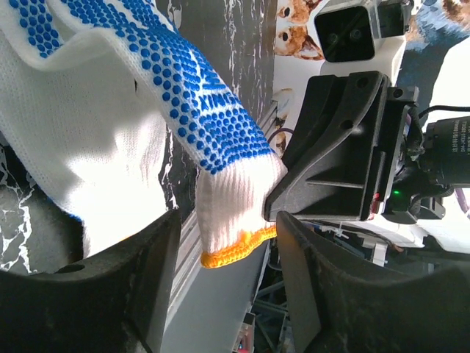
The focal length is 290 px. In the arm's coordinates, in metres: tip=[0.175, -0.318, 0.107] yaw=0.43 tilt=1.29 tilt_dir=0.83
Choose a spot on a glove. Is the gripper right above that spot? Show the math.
Glove: at (85, 134)
Going straight down, the gripper lands at: (227, 215)
Error right in the picture ≈ 0.010 m, after correcting for the viewing angle (in raw pixels, the point is left of the landing spot)
Error up in the picture ≈ 0.032 m
Picture right, in the arm's axes = (cos(yaw), sin(yaw)) = (cos(0.43), sin(0.43)) = (0.909, 0.417)
Picture up, in the arm's axes = (-sin(yaw), cos(yaw)) = (-0.417, 0.909)
Move = error right × picture right + error up × picture up = 0.010 × (0.909, 0.417) + 0.032 × (-0.417, 0.909) = (-0.004, 0.033) m
Target = tip + move = (0.175, -0.318) + (-0.004, 0.033) = (0.171, -0.285) m
Length of the move = √((-0.004)² + 0.033²) = 0.033 m
Lined up (within 0.02 m)? 0.033 ≥ 0.02, so no
